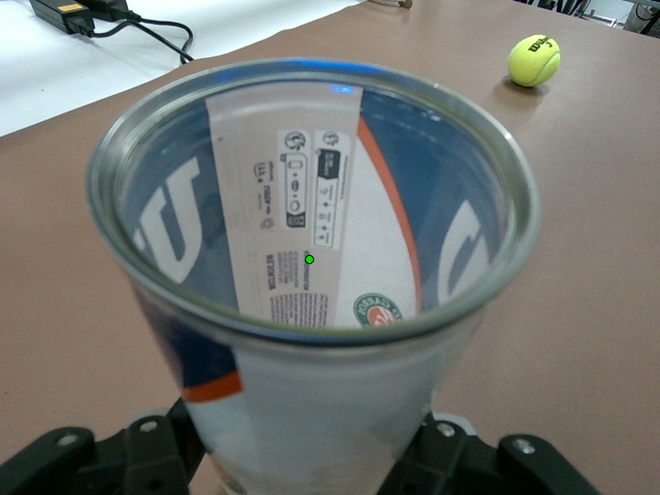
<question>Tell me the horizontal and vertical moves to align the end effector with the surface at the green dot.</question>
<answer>0.2 centimetres to the right; 6.1 centimetres up</answer>
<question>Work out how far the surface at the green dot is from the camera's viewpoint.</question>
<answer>14.8 centimetres</answer>
